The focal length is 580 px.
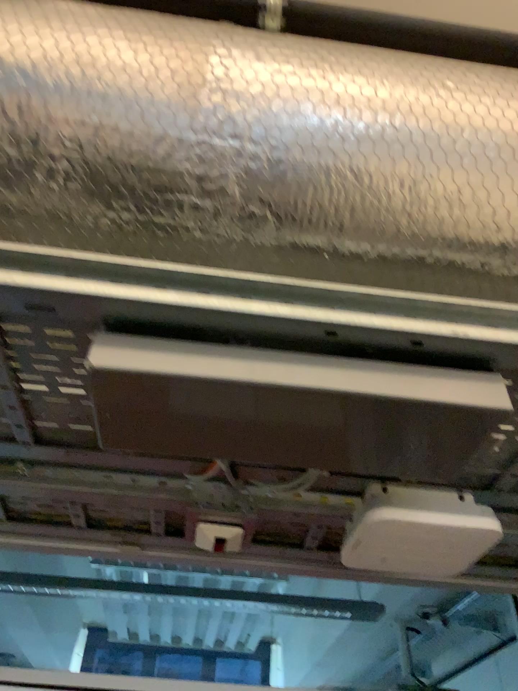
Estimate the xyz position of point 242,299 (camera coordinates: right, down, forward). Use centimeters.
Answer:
(-2, -4, 66)

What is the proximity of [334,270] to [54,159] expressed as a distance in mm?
384

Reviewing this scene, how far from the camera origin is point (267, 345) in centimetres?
67

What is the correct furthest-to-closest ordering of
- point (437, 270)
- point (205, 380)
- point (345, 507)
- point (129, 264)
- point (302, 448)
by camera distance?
point (345, 507) > point (437, 270) > point (302, 448) > point (129, 264) > point (205, 380)

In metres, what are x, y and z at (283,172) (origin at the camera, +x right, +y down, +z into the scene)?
(0.03, -0.22, 0.75)

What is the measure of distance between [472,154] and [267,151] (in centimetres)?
28

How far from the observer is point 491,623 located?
3.51 m

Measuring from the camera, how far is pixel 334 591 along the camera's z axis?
2.64m

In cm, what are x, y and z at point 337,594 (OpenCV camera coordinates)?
(37, 118, 266)

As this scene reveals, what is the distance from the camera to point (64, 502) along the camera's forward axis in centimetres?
107

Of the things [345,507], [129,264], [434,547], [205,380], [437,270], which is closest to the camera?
[205,380]

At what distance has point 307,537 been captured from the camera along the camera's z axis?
3.68 feet

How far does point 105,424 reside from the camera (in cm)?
71

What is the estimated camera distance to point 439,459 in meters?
0.72

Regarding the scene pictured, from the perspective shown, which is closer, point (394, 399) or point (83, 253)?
point (394, 399)

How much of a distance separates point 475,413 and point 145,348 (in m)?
0.39

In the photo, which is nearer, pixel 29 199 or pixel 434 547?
pixel 29 199

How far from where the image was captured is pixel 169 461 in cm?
86

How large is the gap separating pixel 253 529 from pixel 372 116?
778 millimetres

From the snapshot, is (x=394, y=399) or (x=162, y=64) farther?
(x=162, y=64)

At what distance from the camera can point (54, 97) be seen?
0.74 metres

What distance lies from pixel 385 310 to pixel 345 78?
1.19 ft

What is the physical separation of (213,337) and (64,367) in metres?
0.21
